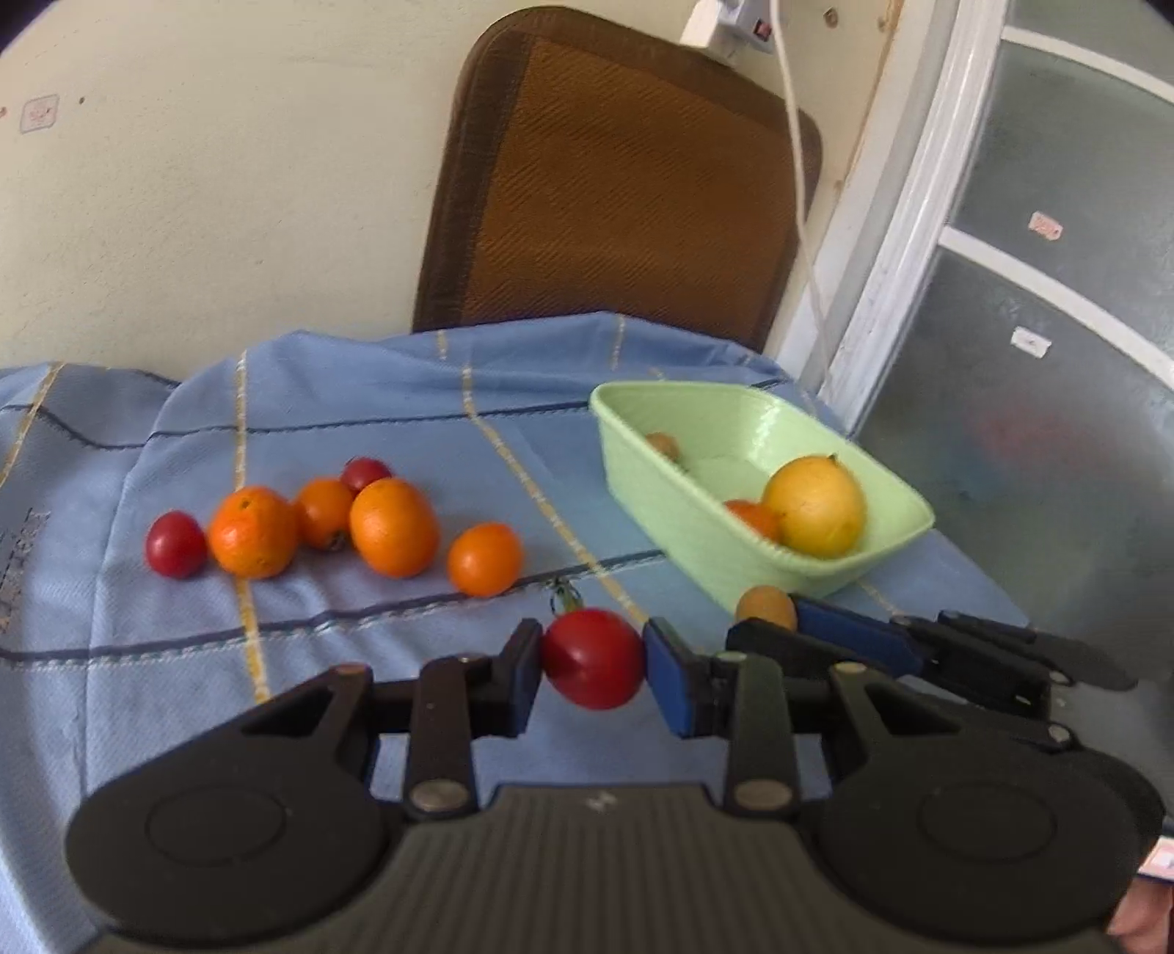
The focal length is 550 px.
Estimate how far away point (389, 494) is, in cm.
20.0
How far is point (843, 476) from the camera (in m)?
0.28
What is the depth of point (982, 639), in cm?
15.8
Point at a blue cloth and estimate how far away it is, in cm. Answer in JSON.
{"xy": [165, 660], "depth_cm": 14.2}
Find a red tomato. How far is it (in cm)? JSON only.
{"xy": [593, 657], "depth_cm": 13.5}
